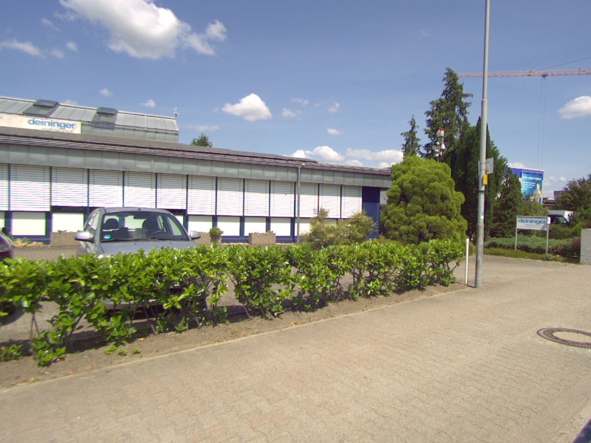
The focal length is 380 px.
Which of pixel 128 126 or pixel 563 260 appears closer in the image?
pixel 563 260

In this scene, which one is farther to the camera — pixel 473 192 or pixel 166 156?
pixel 473 192

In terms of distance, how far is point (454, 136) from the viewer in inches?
700

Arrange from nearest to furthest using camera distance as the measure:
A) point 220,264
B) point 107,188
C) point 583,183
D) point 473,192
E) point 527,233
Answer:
1. point 220,264
2. point 107,188
3. point 473,192
4. point 527,233
5. point 583,183

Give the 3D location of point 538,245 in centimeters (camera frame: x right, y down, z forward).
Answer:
(910, 85, 1417)

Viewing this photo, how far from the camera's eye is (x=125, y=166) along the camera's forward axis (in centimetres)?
1369

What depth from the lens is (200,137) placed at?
60636mm

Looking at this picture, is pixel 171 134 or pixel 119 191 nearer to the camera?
pixel 119 191

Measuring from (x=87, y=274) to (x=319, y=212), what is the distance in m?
11.5

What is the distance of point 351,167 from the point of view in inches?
671

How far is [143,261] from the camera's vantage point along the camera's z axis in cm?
423

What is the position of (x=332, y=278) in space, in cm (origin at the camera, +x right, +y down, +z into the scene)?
(82, 121, 847)

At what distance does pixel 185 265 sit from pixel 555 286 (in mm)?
7458

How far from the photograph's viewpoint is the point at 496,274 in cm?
956

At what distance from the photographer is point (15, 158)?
40.9 feet

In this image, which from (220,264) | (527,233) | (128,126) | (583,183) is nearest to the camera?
(220,264)

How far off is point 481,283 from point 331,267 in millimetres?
3747

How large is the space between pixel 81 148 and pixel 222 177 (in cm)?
492

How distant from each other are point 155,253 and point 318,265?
2321mm

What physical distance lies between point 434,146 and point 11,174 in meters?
16.2

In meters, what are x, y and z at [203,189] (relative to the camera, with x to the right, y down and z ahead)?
(-3.58, -1.20, 15.04)

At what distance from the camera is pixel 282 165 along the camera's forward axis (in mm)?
15916

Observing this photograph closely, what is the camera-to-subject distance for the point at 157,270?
425 centimetres
